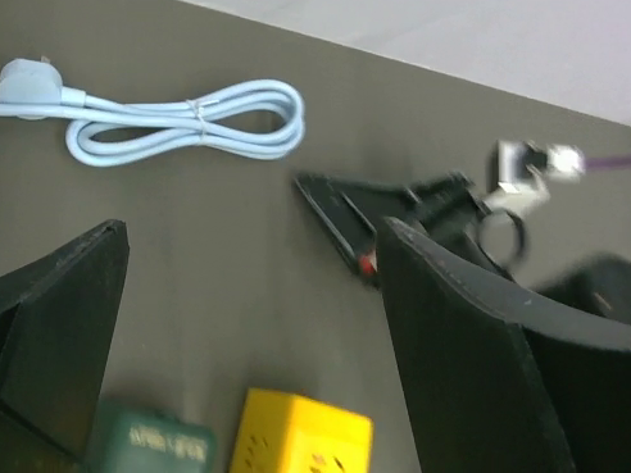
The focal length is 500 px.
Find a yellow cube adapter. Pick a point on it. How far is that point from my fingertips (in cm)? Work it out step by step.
Where the fingertips would meet: at (249, 230), depth ≈ 14.9 cm
Yellow cube adapter: at (293, 433), depth ≈ 27.0 cm
Forward = object depth - fingertip depth = 27.0 - 14.9 = 12.1 cm
Right of the fingertips ≈ 2.4 cm
Down from the fingertips ≈ 12.6 cm
Total distance = sqrt(forward^2 + right^2 + down^2) = sqrt(12.1^2 + 2.4^2 + 12.6^2) = 17.6 cm
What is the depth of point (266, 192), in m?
0.38
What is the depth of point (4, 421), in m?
0.08
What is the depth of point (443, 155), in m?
0.49
